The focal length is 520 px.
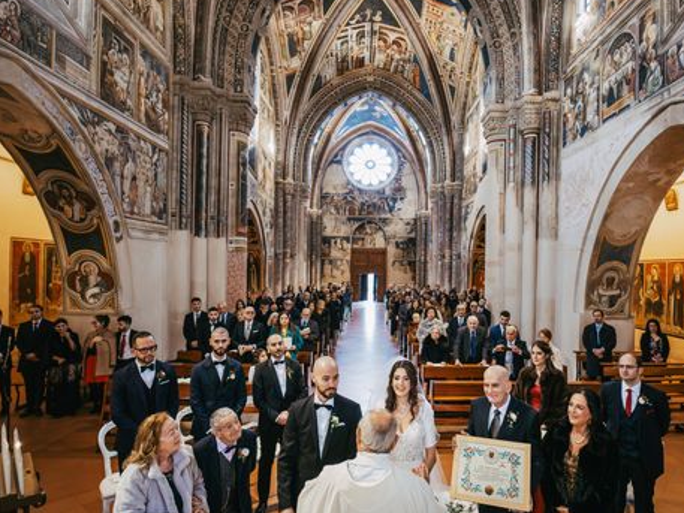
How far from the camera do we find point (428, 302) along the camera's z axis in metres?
14.7

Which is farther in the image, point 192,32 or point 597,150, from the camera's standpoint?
point 192,32

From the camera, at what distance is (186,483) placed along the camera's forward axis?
291 cm

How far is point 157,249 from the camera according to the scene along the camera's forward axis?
11.0 m

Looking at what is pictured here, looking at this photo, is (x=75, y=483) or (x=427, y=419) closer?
(x=427, y=419)

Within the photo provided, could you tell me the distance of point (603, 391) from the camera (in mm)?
4173

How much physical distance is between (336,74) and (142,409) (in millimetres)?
24410

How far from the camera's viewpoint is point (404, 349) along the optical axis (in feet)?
48.3

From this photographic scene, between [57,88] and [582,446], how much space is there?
787 cm

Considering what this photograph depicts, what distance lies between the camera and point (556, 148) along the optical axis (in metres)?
11.5

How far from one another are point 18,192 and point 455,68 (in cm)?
1769

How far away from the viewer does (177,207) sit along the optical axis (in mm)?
11923

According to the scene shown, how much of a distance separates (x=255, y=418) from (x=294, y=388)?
3.02 meters

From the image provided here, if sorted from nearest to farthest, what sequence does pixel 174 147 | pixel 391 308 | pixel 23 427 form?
pixel 23 427 → pixel 174 147 → pixel 391 308

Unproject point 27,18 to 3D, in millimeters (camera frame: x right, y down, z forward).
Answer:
(-3860, -2950, 6931)

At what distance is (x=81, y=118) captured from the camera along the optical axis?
823cm

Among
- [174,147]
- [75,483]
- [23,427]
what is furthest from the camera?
[174,147]

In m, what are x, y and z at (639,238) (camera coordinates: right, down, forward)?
(5.70, -0.34, 9.37)

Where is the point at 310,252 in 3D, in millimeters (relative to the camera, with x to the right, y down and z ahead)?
(-2017, -287, 35764)

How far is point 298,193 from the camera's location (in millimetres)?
28548

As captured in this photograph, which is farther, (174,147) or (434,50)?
(434,50)

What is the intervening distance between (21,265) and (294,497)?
41.0ft

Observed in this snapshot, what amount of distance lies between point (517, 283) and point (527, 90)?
15.0ft
